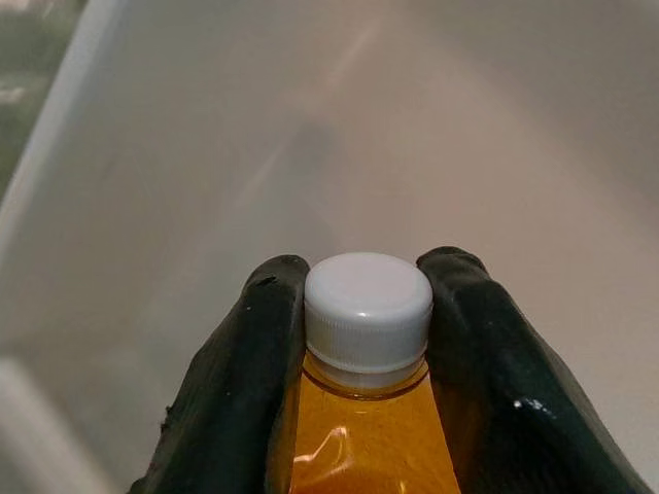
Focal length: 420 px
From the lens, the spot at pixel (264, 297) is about 73 millimeters away.
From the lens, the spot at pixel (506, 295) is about 72 millimeters away.
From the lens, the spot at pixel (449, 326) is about 72 millimeters away.
